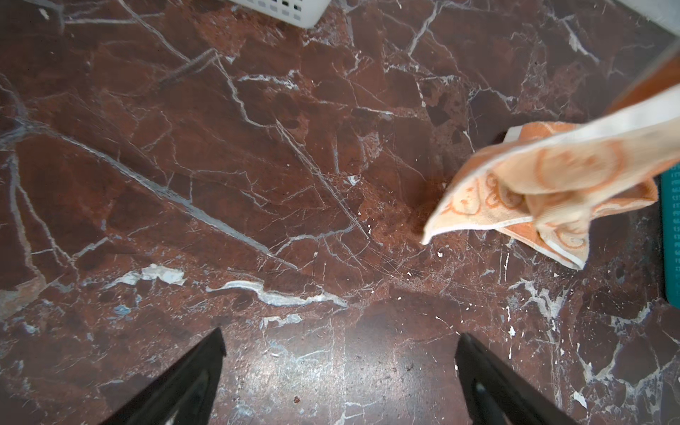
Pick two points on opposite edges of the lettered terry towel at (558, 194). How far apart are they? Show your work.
Physical size ≈ 17.8 cm
Edges: (540, 122), (578, 269)
Apparent size = √((578 - 540)² + (269 - 122)²) = 152 px
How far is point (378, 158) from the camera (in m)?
0.25
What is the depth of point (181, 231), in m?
0.20
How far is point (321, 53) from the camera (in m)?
0.25
